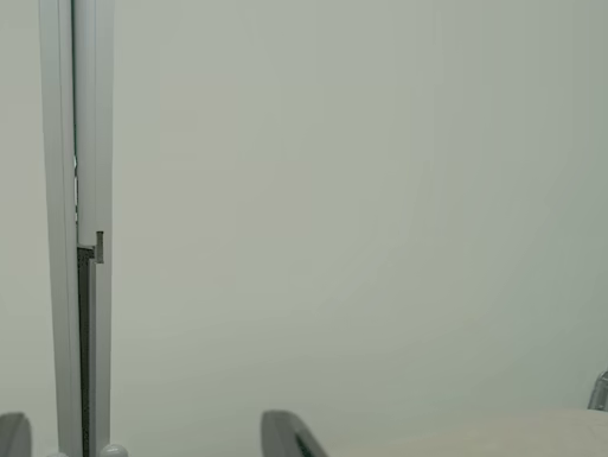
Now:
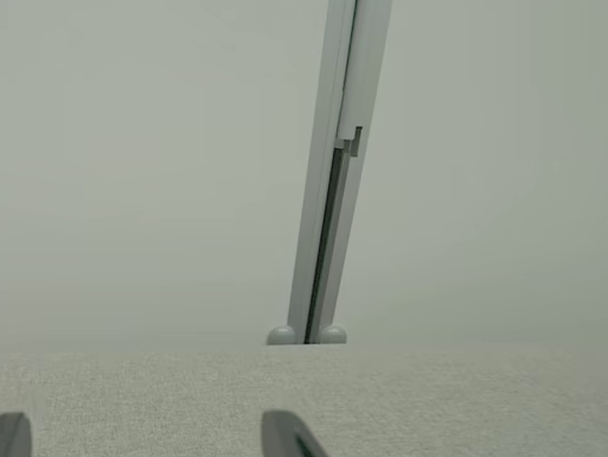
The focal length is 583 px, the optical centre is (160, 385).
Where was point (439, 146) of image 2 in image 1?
[187, 245]
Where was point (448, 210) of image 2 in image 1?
[209, 309]
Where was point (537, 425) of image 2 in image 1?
out of view
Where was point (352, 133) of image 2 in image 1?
[94, 238]
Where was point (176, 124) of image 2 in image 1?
out of view
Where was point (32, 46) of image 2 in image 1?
out of view
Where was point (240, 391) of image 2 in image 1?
out of view
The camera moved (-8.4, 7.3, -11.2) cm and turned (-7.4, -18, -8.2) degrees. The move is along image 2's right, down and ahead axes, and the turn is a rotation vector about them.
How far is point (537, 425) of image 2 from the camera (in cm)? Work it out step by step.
Match in image 1: out of view, so can't triangulate
Depth by eye ≈ 37.3 cm
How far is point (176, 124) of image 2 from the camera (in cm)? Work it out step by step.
Match in image 1: out of view, so can't triangulate
Depth by eye ≈ 70.1 cm
